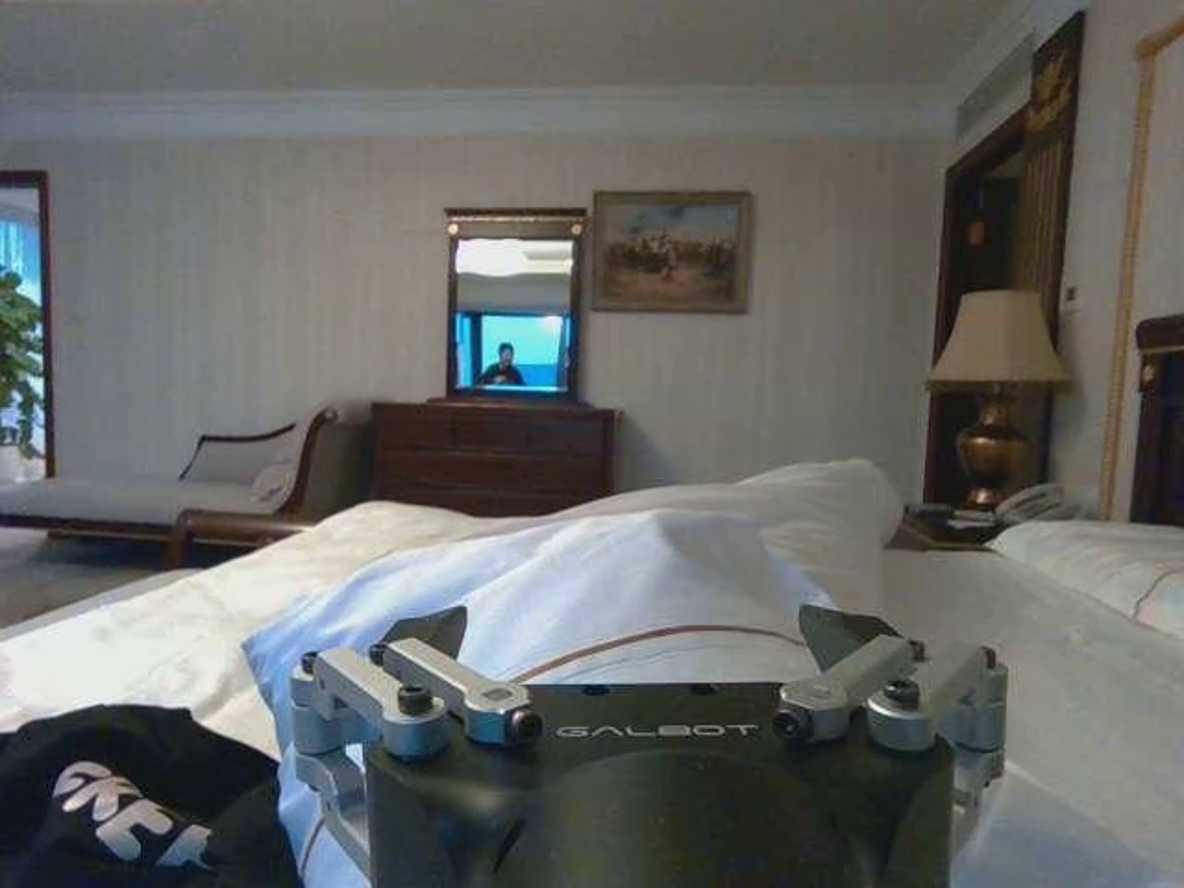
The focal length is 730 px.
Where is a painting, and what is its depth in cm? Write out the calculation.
Pixel: (672, 248)
Opposite edges: (594, 252), (748, 252)
Size in the image = 748 - 594 = 154 px
Physical size ≈ 75.8 cm
Distance from the camera = focal length · physical size / size in the image = 730 · 75.8 / 154 = 359.3 cm
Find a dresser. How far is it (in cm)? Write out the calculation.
Pixel: (483, 457)
Opposite edges: (374, 458), (613, 458)
Size in the image = 613 - 374 = 239 px
Physical size ≈ 110.4 cm
Distance from the camera = focal length · physical size / size in the image = 730 · 110.4 / 239 = 337.2 cm
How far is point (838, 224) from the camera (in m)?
3.531
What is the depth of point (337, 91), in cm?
365.2
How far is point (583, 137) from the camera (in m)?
3.615
